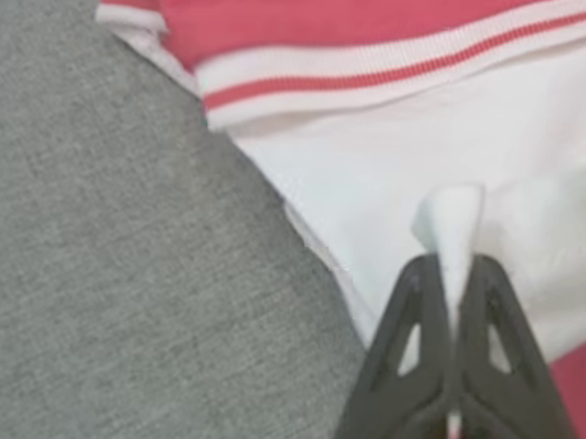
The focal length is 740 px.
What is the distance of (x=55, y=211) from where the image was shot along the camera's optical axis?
177 mm

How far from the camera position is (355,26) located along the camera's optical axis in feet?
0.565

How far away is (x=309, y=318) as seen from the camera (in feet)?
0.531

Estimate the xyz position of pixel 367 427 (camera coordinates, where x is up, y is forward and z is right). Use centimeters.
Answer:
(-2.1, 7.5, 0.7)

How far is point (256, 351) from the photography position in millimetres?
160

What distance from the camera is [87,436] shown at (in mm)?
156

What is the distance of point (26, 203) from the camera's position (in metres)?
0.178

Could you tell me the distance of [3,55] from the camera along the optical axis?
197 mm

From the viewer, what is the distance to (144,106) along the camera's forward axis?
0.186 m

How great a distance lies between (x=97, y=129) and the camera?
18.5cm

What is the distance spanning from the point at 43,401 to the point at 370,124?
0.086m

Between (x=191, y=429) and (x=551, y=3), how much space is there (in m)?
0.125

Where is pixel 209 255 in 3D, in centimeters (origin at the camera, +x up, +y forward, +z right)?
(-0.8, 16.9, -1.7)

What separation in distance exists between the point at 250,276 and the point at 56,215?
1.77 inches

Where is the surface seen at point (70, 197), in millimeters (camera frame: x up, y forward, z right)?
(5, 178, -48)

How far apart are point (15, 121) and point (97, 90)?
0.76 inches

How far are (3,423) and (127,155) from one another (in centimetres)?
6.2
